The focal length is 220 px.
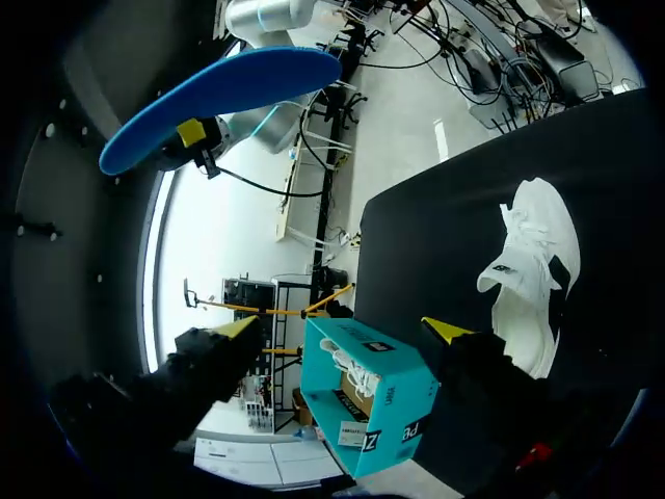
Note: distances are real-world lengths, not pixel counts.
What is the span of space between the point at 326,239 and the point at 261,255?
99.6cm

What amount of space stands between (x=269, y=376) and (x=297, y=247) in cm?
190.1

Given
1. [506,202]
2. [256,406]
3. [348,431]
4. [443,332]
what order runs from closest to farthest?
[443,332]
[506,202]
[348,431]
[256,406]

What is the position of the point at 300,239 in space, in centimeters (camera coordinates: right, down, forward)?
(-54.2, -7.1, 320.9)

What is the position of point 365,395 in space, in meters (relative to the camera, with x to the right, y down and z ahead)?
(0.065, 0.357, 0.425)

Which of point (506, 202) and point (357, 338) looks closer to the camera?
point (506, 202)

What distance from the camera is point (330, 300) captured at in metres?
2.565

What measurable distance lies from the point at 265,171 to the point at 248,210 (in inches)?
25.98

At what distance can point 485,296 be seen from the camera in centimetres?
29.4

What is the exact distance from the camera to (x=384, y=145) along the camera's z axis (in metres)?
2.069

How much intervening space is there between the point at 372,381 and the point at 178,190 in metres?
3.338

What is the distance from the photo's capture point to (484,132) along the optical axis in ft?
3.153

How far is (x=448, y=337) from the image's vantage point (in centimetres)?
7.4

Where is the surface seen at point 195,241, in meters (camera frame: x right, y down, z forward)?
(-1.960, -0.037, 2.576)

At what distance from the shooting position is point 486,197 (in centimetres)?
31.5

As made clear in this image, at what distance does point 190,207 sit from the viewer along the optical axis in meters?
2.563

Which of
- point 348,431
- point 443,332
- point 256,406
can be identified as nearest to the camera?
point 443,332

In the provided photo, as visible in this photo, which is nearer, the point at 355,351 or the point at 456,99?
the point at 355,351

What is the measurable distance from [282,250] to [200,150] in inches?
114.78

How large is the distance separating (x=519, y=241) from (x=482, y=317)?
176mm

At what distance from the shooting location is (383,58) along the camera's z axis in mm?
2171

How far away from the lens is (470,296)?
0.324m

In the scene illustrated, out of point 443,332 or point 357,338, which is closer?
point 443,332
